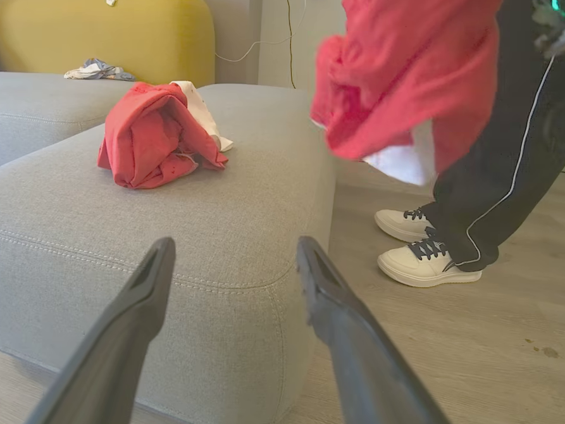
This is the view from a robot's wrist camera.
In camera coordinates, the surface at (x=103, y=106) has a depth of 810 mm.
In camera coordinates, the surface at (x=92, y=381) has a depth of 57 mm.
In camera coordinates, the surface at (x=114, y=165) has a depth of 366 mm.
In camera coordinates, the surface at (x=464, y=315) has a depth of 796 mm.
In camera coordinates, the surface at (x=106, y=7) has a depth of 1058 mm.
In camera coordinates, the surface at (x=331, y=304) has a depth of 81 mm.
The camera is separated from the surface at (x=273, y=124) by 689 mm.
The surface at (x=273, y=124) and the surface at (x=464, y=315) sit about 646 mm from each other.
